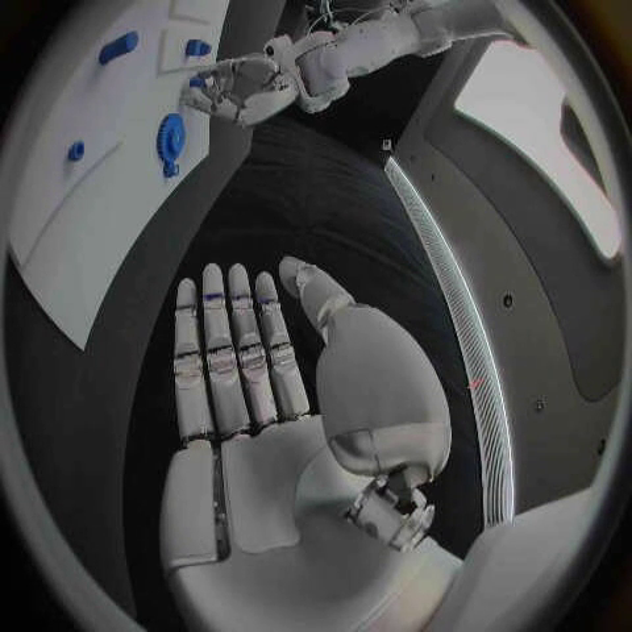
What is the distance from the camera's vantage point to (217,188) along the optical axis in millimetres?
434

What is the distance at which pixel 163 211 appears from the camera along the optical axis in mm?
212

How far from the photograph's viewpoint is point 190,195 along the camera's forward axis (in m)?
0.29

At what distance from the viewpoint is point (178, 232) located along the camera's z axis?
0.924 ft

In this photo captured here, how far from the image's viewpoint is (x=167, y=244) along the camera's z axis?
25.2 centimetres

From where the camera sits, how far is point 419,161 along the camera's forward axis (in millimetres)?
2087

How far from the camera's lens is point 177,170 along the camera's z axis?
0.629 ft
